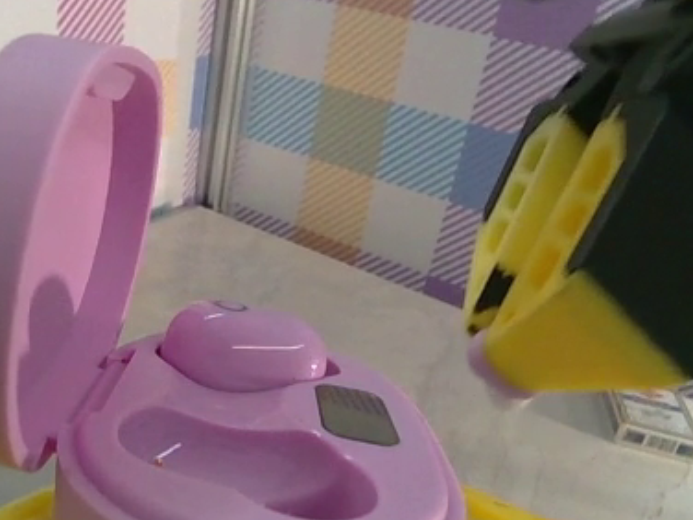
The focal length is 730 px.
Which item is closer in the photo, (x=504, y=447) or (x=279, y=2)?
(x=504, y=447)

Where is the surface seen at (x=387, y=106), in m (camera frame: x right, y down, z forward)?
(0.043, -0.169, 0.803)

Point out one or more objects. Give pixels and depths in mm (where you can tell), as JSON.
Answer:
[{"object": "lid", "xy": [26, 271]}, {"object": "small flat packet", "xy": [653, 423], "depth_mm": 579}]

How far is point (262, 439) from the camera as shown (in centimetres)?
7.4

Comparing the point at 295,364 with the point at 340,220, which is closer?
the point at 295,364

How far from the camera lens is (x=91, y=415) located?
0.233 ft

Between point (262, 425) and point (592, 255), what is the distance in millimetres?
96

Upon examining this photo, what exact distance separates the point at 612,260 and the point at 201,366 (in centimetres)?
9.7

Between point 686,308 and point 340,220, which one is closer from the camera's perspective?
point 686,308

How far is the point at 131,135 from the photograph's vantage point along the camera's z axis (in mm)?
95

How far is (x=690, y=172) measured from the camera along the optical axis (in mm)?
149

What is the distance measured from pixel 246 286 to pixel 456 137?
27.6 cm

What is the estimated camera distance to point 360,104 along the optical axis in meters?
0.816

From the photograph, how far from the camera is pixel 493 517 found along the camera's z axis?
7.9 cm

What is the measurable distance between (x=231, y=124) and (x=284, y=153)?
0.075m

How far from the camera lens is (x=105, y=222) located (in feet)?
0.324

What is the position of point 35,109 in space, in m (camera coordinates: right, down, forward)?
(-0.027, -0.013, 0.060)

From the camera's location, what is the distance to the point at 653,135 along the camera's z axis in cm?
14.7
